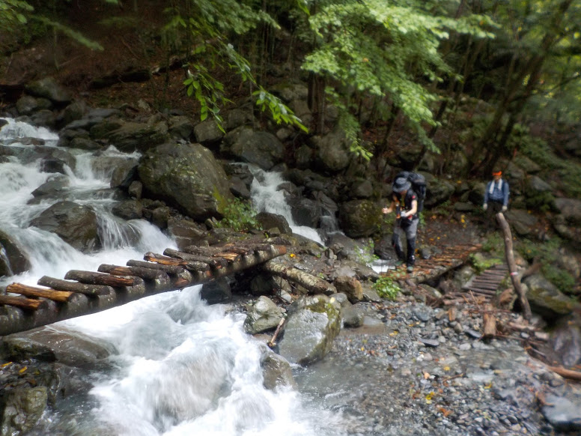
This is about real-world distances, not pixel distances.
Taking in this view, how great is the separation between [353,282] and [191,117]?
967cm

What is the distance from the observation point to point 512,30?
1048 cm

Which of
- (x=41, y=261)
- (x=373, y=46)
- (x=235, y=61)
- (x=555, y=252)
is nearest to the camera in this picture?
(x=235, y=61)

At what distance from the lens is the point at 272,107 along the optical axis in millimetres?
3180

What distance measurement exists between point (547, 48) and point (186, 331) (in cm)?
1186

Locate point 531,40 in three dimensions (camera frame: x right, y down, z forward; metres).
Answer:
(6.90, -5.06, 10.19)

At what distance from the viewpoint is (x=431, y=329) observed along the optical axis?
5711 millimetres

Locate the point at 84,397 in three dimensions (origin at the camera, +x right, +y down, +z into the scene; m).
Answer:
(-2.15, 1.88, 3.74)

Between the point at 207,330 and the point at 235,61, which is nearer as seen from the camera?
the point at 235,61

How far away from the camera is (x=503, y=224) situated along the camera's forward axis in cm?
675

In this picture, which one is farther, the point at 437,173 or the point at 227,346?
the point at 437,173

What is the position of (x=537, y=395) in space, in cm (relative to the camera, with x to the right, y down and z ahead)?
(285, 205, 411)

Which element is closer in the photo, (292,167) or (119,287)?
(119,287)

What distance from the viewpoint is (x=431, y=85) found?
12617mm

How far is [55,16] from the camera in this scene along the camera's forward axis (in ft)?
49.4

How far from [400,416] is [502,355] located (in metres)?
2.05

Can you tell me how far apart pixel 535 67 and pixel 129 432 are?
13200mm

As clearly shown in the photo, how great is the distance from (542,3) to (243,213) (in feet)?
32.2

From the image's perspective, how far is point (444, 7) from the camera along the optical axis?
1029cm

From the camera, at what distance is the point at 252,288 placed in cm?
647

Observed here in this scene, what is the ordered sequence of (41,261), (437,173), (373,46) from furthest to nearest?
(437,173), (373,46), (41,261)

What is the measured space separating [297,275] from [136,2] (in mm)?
17272

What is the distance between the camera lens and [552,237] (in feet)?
37.3
